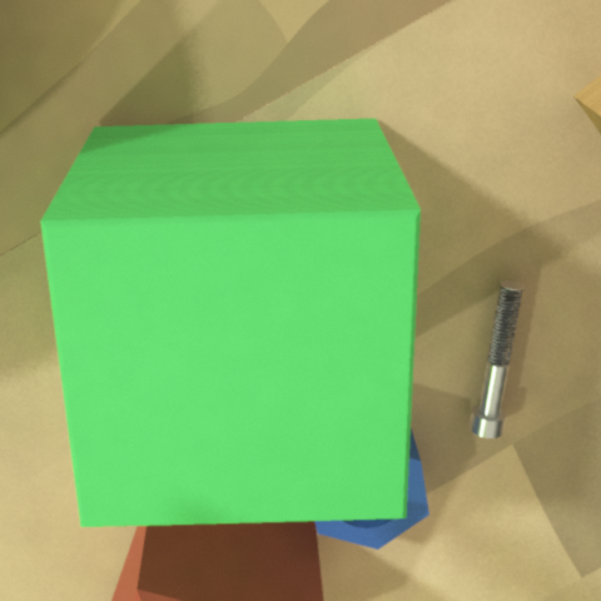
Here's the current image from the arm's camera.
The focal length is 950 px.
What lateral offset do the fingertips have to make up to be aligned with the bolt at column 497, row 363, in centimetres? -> right by 5.6 centimetres
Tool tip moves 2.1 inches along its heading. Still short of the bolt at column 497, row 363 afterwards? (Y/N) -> Y
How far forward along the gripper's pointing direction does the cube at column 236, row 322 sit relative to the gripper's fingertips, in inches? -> approximately 1.7 inches
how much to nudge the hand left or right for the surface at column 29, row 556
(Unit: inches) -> left by 2.1 inches
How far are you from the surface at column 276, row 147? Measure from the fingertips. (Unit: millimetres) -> approximately 84 millimetres
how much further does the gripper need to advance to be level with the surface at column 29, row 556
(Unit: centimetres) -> approximately 10.2 centimetres
